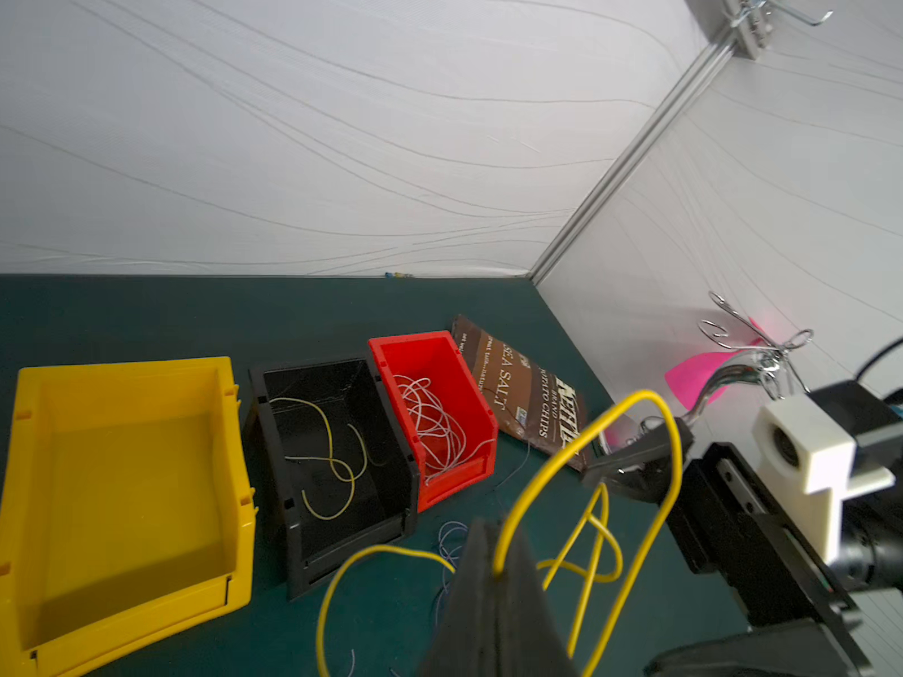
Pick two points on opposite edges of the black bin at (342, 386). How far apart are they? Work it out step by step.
Real size ≈ 11.7 cm
Edges: (273, 483), (408, 446)
Size in the image = √((408 - 273)² + (483 - 446)²) = 140 px
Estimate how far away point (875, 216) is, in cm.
55.1
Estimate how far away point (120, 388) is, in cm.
29.5
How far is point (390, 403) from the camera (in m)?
0.396
